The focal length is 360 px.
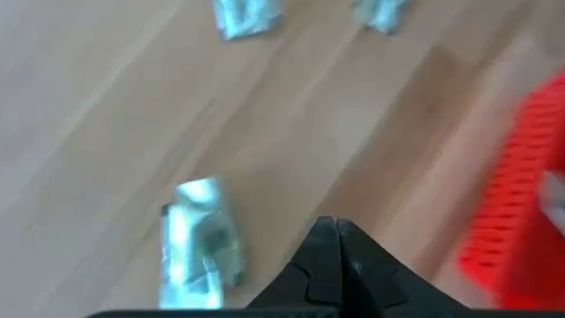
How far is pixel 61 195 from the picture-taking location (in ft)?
0.653

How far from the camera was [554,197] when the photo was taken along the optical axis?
0.714 ft

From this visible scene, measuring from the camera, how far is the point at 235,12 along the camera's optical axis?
0.713ft

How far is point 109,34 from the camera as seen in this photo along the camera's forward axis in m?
0.210

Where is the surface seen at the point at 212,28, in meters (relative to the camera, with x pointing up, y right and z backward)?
(0.076, -0.041, -0.216)

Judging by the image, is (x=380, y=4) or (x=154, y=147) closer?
(x=154, y=147)

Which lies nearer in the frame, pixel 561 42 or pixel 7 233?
pixel 7 233

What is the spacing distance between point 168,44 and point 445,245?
0.205 meters

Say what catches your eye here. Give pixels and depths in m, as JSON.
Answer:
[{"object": "packet", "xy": [198, 256], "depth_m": 0.198}]

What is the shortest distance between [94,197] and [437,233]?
200 millimetres

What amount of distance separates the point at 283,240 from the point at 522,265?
0.507 ft

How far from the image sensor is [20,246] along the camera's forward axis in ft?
0.639

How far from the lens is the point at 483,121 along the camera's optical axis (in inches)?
8.87

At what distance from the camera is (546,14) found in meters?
0.237

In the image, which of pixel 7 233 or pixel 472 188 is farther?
pixel 472 188

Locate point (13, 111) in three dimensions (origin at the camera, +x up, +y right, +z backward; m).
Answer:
(0.025, -0.143, -0.201)

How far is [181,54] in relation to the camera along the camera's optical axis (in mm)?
212

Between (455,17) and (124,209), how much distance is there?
235 mm
